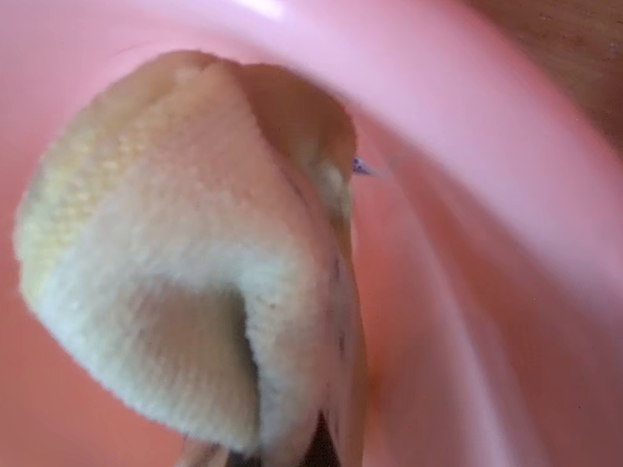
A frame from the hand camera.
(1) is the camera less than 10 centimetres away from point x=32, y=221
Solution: Yes.
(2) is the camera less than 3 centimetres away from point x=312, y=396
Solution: No.
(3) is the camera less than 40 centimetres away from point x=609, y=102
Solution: Yes.
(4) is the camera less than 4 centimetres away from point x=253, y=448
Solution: No.
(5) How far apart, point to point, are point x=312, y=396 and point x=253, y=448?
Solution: Approximately 15 millimetres.
